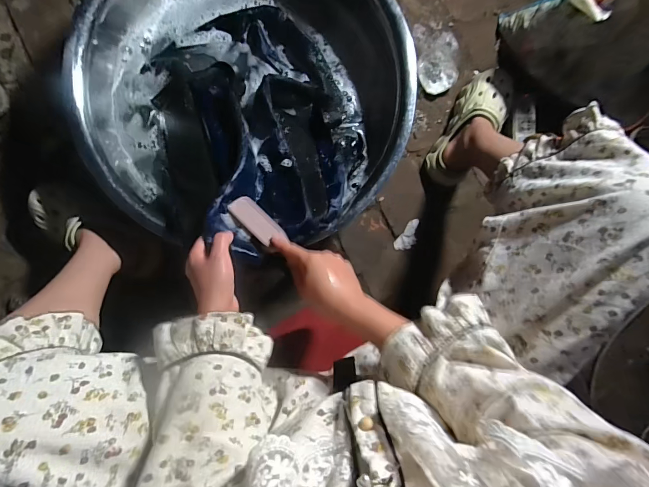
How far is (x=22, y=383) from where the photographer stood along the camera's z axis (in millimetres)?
354

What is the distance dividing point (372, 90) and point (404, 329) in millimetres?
521

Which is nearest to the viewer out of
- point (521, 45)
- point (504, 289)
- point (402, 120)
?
point (504, 289)

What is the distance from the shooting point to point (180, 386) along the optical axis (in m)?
0.378

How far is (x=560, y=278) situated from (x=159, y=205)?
64.6cm

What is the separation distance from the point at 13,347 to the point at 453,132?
0.767 meters

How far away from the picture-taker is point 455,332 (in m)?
0.382

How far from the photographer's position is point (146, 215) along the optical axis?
0.609m

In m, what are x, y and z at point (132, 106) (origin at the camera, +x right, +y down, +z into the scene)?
(-0.367, -0.262, 0.682)

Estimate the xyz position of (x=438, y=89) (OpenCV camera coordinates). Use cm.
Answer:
(24.3, -32.7, 76.0)

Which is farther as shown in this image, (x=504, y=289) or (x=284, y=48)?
(x=284, y=48)

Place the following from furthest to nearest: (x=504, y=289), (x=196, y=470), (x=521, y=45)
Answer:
(x=521, y=45), (x=504, y=289), (x=196, y=470)

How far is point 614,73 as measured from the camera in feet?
2.208

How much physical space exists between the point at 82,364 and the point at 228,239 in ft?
0.700

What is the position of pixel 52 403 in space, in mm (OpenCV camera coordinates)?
(-268, 158, 352)

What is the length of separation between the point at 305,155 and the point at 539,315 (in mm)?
458

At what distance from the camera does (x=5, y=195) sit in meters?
0.715

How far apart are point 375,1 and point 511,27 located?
0.315 metres

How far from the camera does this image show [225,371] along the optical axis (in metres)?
0.399

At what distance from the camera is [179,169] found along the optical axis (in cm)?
64.0

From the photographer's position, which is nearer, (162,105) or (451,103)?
(162,105)

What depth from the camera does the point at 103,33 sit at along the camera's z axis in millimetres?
703
